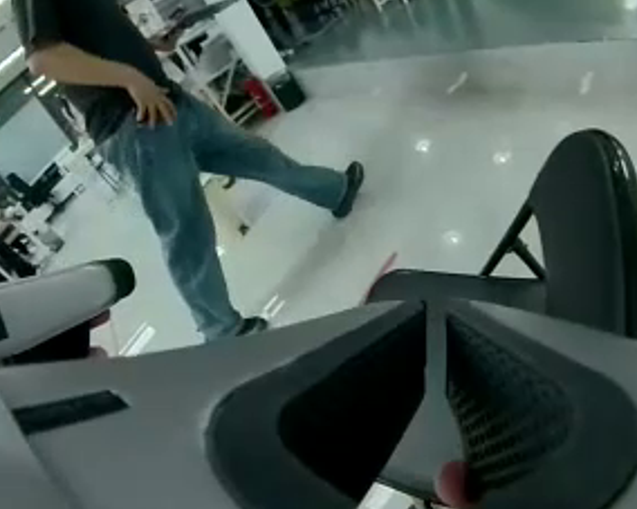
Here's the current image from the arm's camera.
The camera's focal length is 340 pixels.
Question: Q: distance between the spot at (606, 146) and the spot at (119, 238), in m?
Answer: About 3.77 metres.

Question: Depth check: which is nearer the camera, the spot at (357, 88) or the spot at (119, 238)?
Answer: The spot at (357, 88).

Question: What distance is the spot at (189, 133) from the camera at, in m?
Answer: About 1.21 metres.

Question: closest to cam between the spot at (606, 146) and the spot at (501, 234)?
Answer: The spot at (606, 146).

Question: Find the depth of the spot at (517, 5). In m, please.
Answer: About 1.44 metres.

Question: Please tell me the depth of the spot at (472, 256) as seen from the camera. In m, please.
Answer: About 1.13 metres.

Question: Tell me the distance between the spot at (357, 88) and the spot at (189, 133). In m, please.
Answer: About 1.58 metres.

